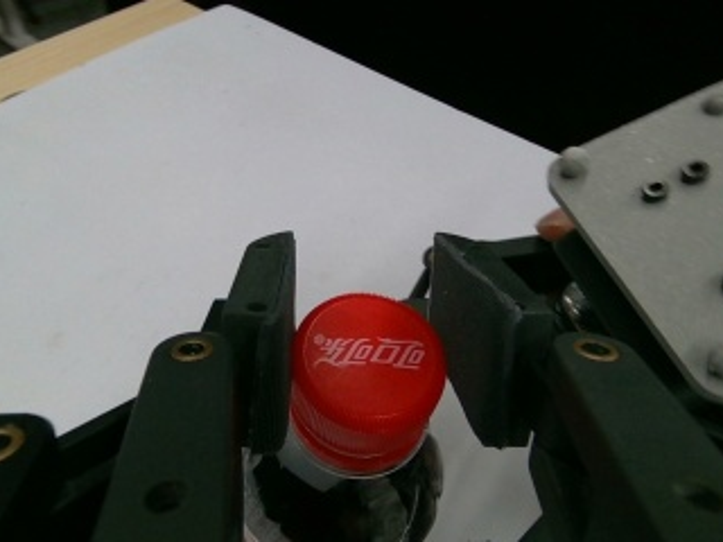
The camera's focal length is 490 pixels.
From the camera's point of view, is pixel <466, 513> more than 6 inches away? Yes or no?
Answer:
Yes
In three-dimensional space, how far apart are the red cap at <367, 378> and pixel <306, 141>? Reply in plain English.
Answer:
The segment joining the red cap at <367, 378> and pixel <306, 141> has a length of 13.5 inches.
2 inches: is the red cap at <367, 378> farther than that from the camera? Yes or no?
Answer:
Yes
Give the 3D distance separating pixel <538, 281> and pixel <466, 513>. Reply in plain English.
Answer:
The actual distance between pixel <538, 281> and pixel <466, 513> is close to 6.3 inches.
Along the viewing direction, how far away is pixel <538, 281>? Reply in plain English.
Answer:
The distance from the camera to pixel <538, 281> is 6.3 inches.
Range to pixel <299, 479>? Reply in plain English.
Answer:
Pixel <299, 479> sits 5.1 inches from the camera.
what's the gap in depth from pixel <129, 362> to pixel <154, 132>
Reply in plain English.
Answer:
Compared with pixel <129, 362>, pixel <154, 132> is farther from the lens by 4.7 inches.
